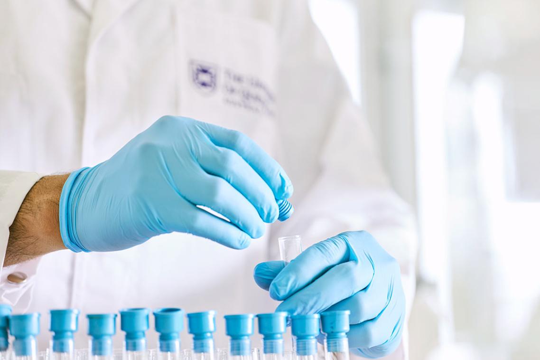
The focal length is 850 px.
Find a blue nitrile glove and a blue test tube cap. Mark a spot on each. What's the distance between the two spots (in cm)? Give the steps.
Blue nitrile glove: at (172, 189), depth ≈ 62.2 cm
Blue test tube cap: at (24, 332), depth ≈ 57.1 cm
Gap in the image plane ≈ 13.3 cm
Depth gap = 62.2 - 57.1 = 5.1 cm
Straight-line distance = sqrt(gap in the image plane^2 + depth gap^2) = sqrt(13.3^2 + 5.1^2) = 14.2 cm
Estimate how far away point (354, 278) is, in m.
0.673
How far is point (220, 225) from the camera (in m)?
0.627
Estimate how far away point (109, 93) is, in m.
0.853
